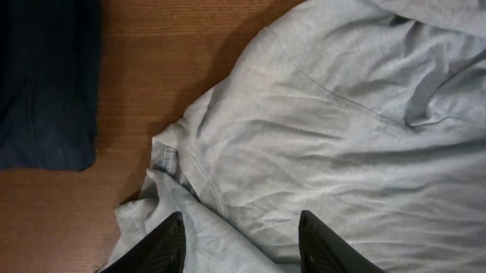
Input: Compute the left/right, up/down and forward/back components of the move to the navy garment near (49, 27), in the hand frame. Reply in plain English.
Output: The displacement from the fingertips to the navy garment in the end-effector frame is 13.9 centimeters to the left, 6.6 centimeters up and 12.0 centimeters forward.
